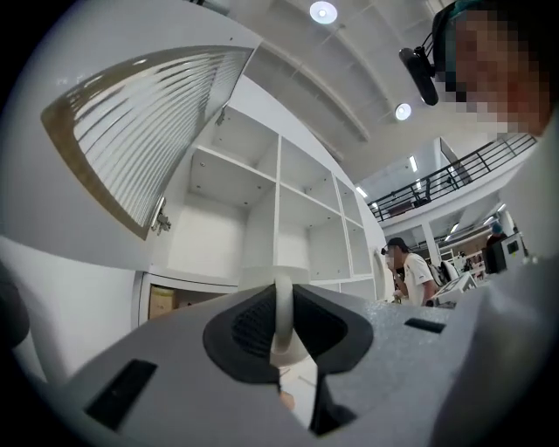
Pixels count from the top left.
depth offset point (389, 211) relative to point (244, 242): 311 centimetres
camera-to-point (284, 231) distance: 69 centimetres
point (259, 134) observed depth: 56 centimetres
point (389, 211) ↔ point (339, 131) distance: 331 centimetres
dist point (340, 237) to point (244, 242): 45 centimetres
